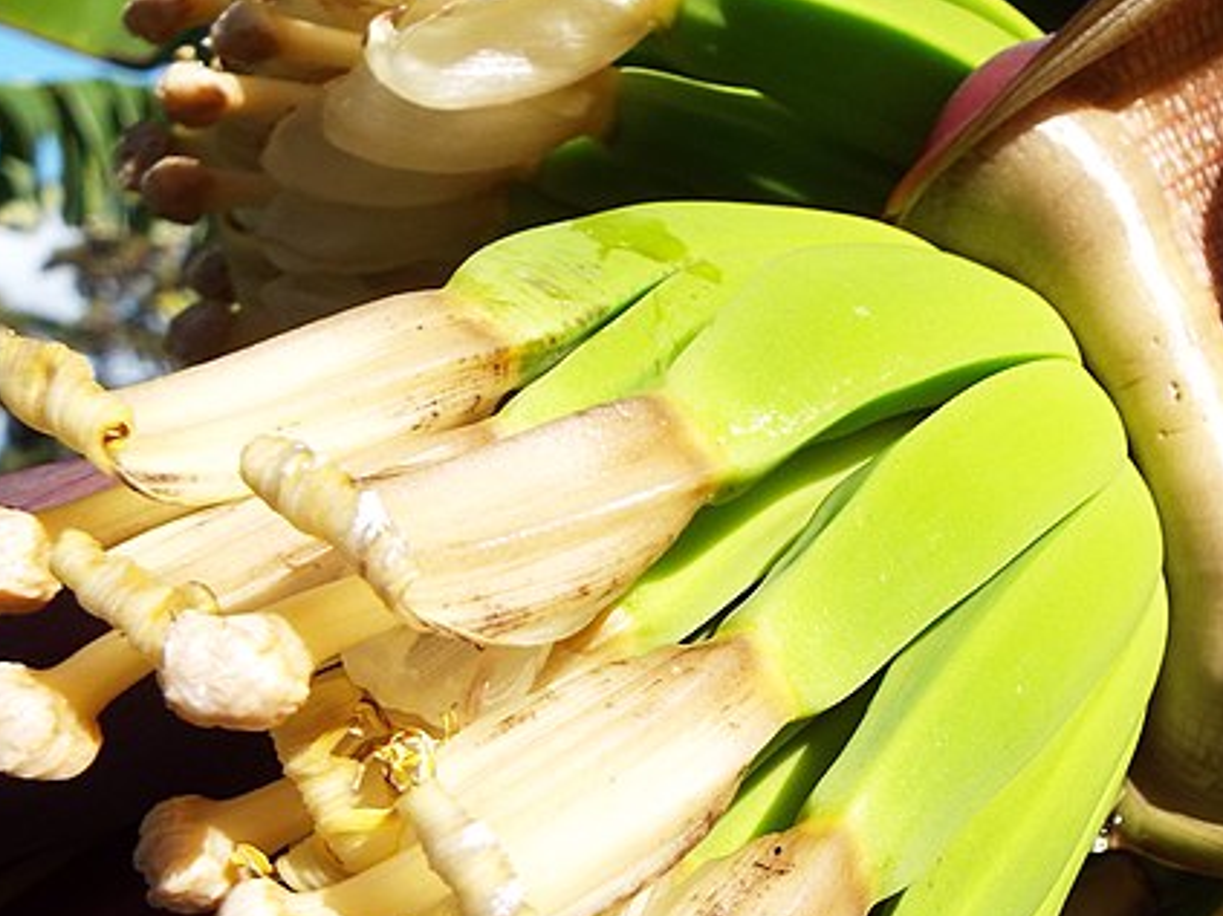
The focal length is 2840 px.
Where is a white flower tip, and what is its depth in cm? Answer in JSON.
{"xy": [235, 671], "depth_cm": 31.9}
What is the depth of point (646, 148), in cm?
44.3
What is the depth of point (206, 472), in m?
0.348
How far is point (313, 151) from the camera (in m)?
0.427
